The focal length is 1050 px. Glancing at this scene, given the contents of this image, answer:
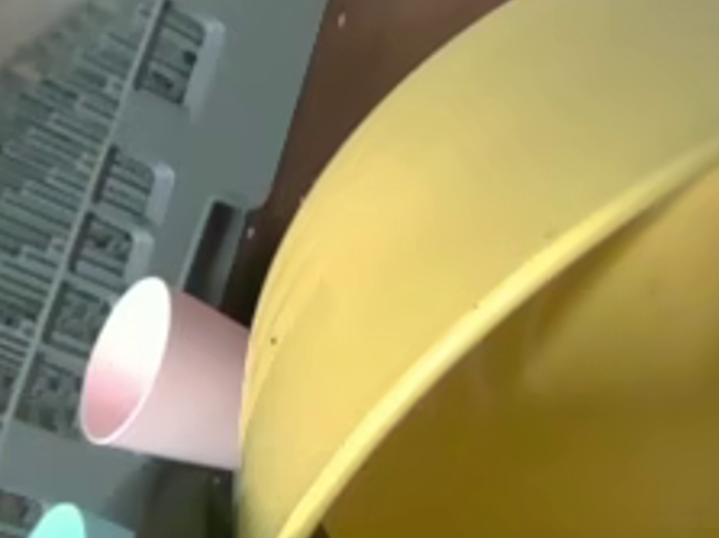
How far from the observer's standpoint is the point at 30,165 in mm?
770

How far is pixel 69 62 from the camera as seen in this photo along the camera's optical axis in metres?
0.78

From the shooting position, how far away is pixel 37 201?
69.1cm

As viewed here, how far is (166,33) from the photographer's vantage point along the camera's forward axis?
59.3 centimetres

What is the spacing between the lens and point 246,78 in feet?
2.00

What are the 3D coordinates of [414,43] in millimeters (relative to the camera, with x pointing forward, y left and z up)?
(546, -28, 119)

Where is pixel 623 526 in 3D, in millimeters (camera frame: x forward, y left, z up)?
(148, -34, -33)

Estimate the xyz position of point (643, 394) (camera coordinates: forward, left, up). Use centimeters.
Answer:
(14.4, -3.6, -1.6)

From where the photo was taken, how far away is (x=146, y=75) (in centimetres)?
58.4

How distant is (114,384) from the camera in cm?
48.7

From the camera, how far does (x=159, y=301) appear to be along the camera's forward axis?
47.2cm

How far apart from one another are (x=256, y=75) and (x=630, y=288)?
50.3 cm

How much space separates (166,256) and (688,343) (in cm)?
45.5

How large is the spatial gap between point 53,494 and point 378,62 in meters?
0.28

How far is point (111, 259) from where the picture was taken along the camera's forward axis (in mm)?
562
